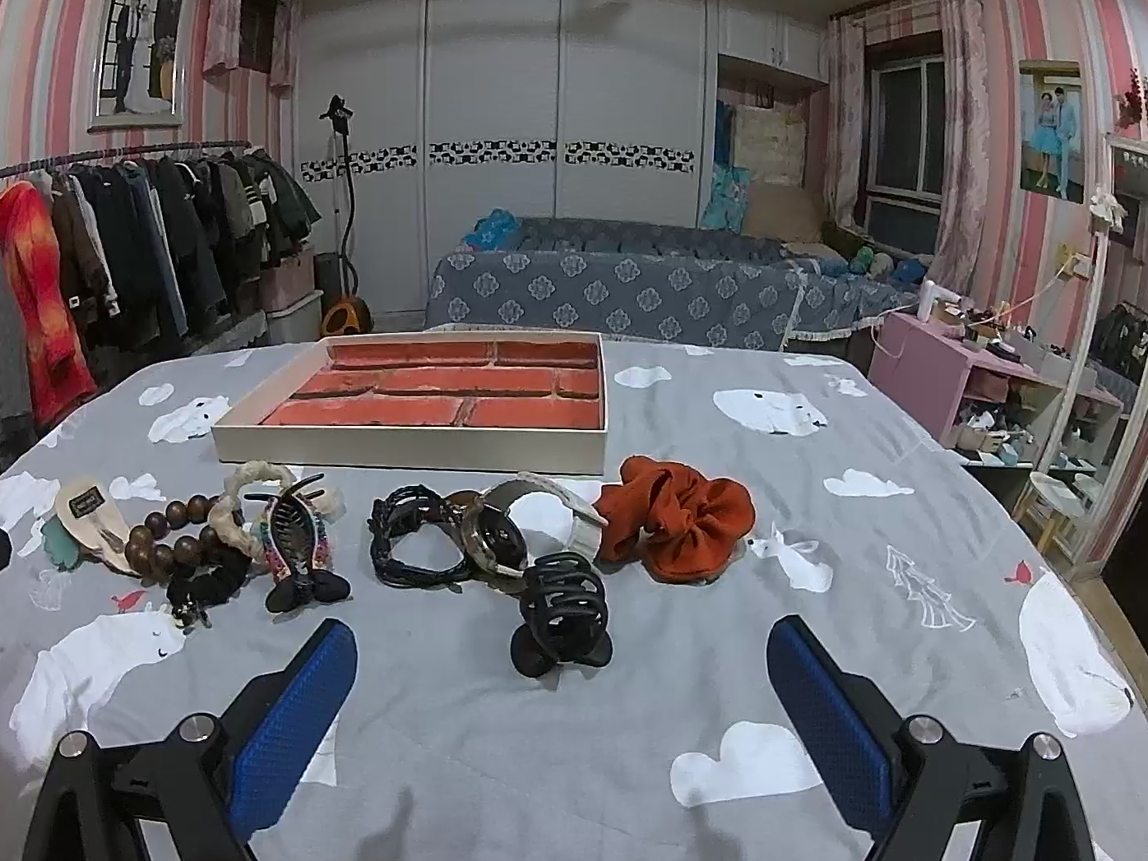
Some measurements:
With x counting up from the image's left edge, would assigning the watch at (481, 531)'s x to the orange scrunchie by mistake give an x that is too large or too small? too small
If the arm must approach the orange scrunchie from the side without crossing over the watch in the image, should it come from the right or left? right
